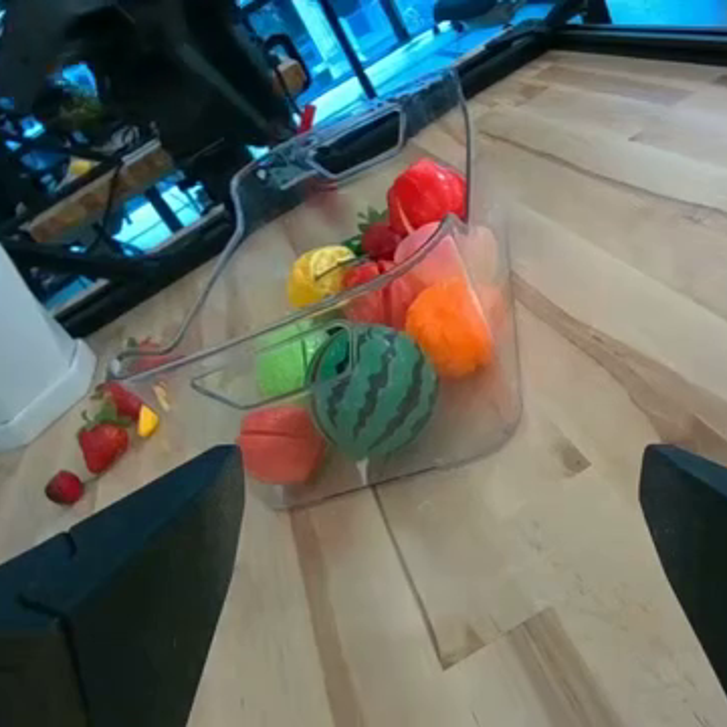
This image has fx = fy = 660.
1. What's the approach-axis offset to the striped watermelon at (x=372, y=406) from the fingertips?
16.4 cm.
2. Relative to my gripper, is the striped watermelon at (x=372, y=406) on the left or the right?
Left.
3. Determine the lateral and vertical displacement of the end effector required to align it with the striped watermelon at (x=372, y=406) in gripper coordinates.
2.3 cm to the left, then 6.2 cm down.
